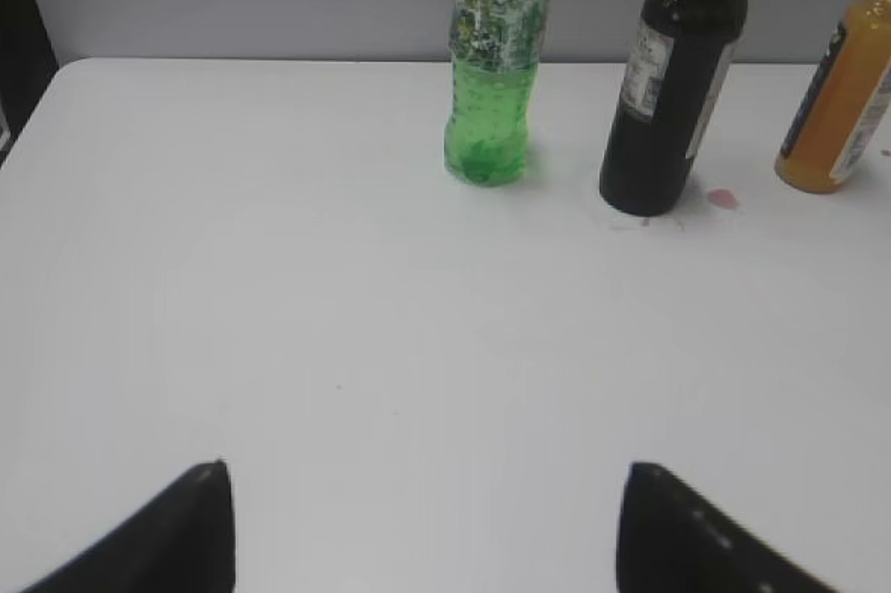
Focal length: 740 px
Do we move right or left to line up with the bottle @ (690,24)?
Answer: Right
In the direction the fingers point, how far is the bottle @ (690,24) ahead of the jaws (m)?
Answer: About 0.369 metres
